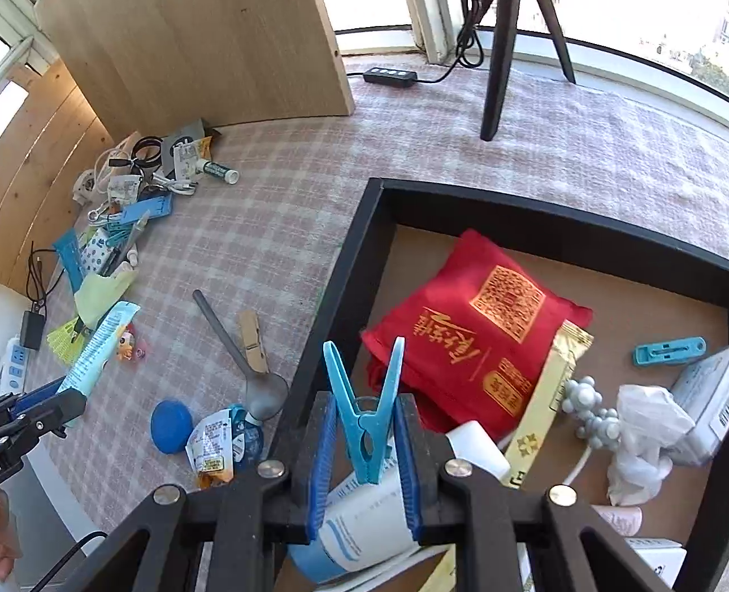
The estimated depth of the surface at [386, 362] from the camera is 19 centimetres.
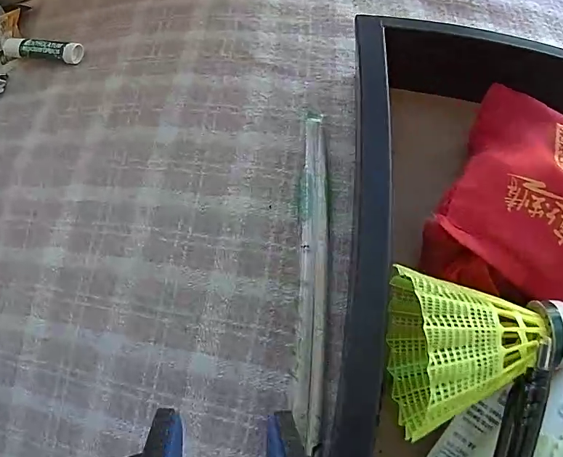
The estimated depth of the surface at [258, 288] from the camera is 21 centimetres.
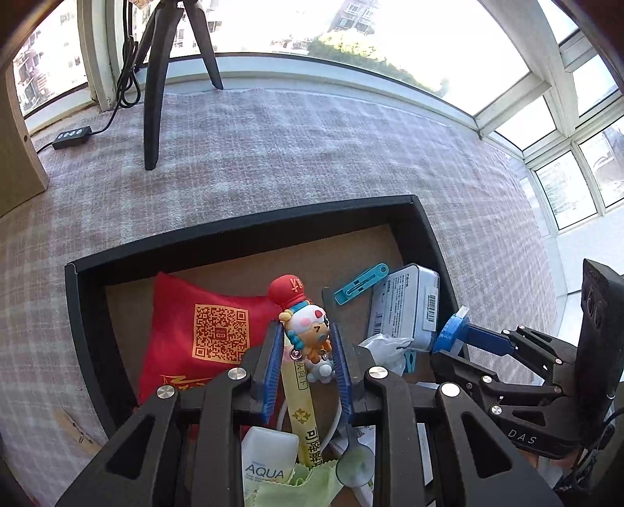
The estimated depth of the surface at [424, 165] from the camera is 33 centimetres.
